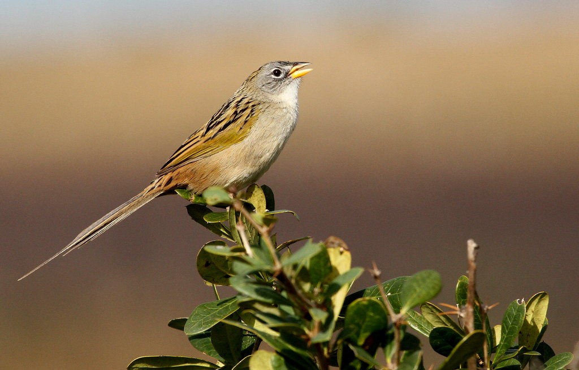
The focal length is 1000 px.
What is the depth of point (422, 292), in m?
0.254
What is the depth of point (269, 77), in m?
0.573
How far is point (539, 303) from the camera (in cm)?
29.0
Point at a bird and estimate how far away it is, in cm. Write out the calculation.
Position in the image: (222, 144)
Edges: (18, 279), (310, 70)
Size in pixels = sqrt((310 - 18)^2 + (279 - 70)^2) = 359 px
Actual size: about 18.2 cm
Distance = focal length * actual size / size in pixels = 1000 * 18.2 / 359 = 50.7 cm
